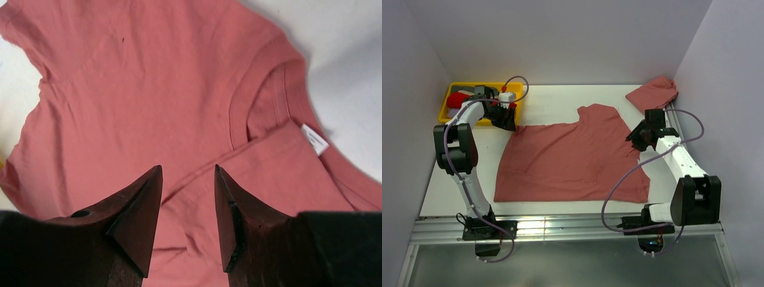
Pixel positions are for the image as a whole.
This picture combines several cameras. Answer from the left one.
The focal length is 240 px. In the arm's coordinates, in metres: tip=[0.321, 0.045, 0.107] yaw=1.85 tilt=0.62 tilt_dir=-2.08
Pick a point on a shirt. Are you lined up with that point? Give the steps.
Shirt: pixel (137, 78)
Going straight down, the gripper lands at: (234, 123)
Gap right in the picture: about -0.112 m
Gap up in the picture: about 0.033 m
Picture right, in the arm's axes = (cos(yaw), sin(yaw)) = (cos(1.85), sin(1.85)) = (-0.276, 0.961)
Picture up, in the arm's axes = (-sin(yaw), cos(yaw)) = (-0.961, -0.276)
Move = gap right * picture right + gap up * picture up = -0.112 * (-0.276, 0.961) + 0.033 * (-0.961, -0.276) = (-0.001, -0.117) m
Target = tip + move = (0.321, 0.045) + (-0.001, -0.117) = (0.320, -0.072) m
Length of the move = sqrt((-0.001)^2 + (-0.117)^2) = 0.117 m
Lined up (within 0.02 m)? 0.117 >= 0.02, so no
